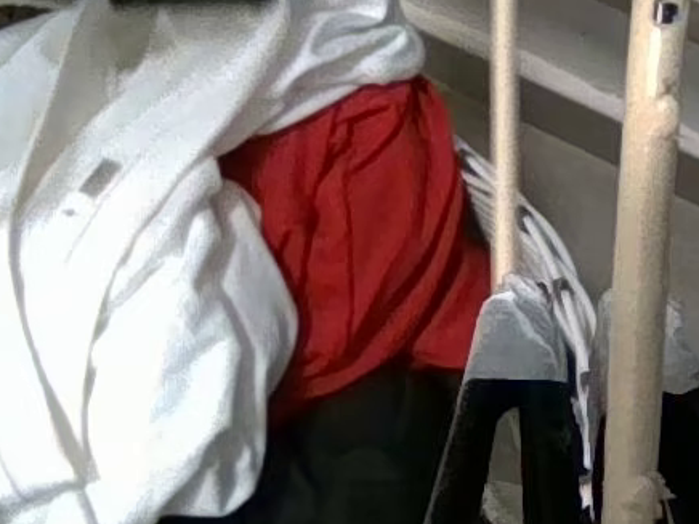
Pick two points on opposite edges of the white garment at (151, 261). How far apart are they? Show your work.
True span ≈ 19.6 cm
Endpoints: (42, 18), (252, 485)
Span in pixels = √((252 − 42)² + (485 − 18)²) = 512 px
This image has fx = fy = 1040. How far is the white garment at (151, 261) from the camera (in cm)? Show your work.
Distance from the camera = focal length × true span / span in pixels = 1040 × 19.6 / 512 = 39.8 cm
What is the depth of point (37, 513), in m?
0.367
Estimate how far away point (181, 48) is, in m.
0.383
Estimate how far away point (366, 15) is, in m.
0.400
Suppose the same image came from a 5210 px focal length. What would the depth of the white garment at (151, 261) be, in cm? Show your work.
Distance from the camera = focal length × true span / span in pixels = 5210 × 19.6 / 512 = 199.4 cm
